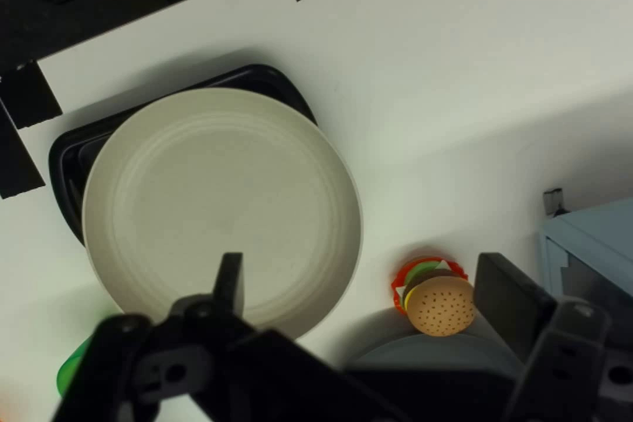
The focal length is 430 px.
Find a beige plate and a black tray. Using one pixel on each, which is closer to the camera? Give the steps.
Beige plate: pixel (221, 179), depth: about 40.5 cm
Black tray: pixel (257, 78), depth: about 36.7 cm
Comparison: 36.7 < 40.5
Closer to the camera: black tray
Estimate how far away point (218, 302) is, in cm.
12.2
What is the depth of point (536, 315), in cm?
12.1
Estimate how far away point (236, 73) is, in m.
0.36
